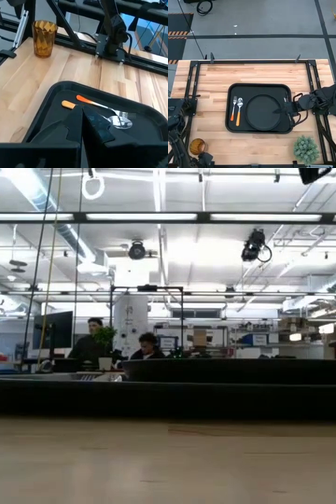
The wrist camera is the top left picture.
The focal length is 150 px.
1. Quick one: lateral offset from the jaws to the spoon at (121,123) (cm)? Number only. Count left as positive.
-13.0
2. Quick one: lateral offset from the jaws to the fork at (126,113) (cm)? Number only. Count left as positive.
-16.2
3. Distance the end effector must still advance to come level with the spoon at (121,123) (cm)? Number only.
24.4
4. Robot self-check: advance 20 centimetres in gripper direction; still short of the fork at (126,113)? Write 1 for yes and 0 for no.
1
